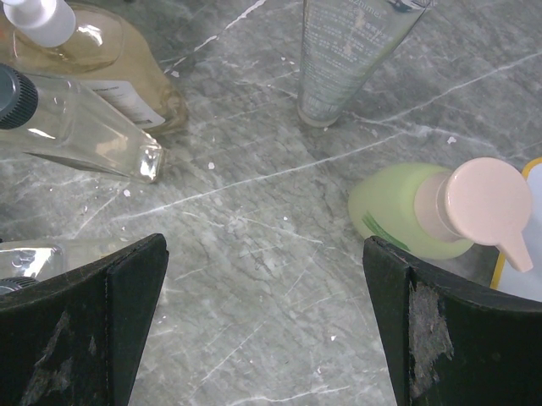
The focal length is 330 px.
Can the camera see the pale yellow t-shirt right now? No
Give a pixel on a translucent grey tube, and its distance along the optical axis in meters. (347, 59), 0.236 meters
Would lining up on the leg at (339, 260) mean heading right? There isn't a leg in this view.
